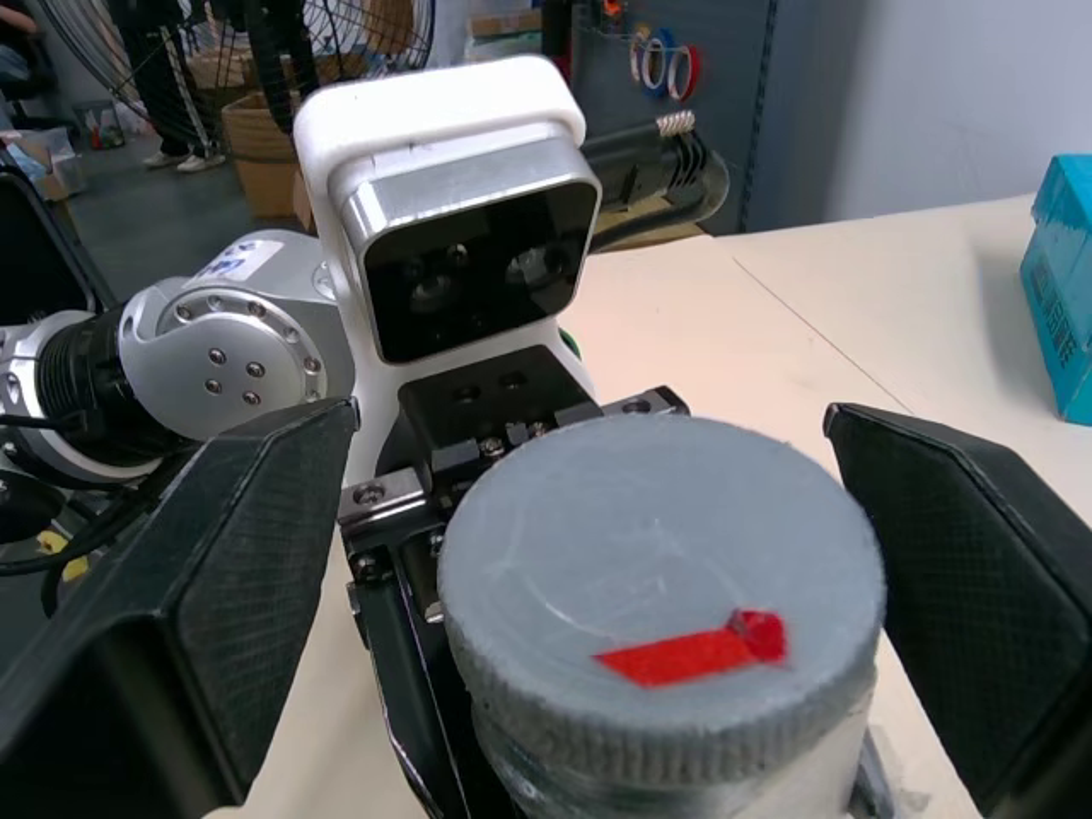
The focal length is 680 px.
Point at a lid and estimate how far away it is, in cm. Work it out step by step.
Pixel: (662, 551)
Opposite edges: (444, 614), (884, 614)
Span in pixels = 884 - 444 = 440 px
Actual span: about 4.2 cm
Distance = focal length * actual span / span in pixels = 680 * 4.2 / 440 = 6.5 cm
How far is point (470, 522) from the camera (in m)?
0.074
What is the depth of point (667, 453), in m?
0.081
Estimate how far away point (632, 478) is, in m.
0.077
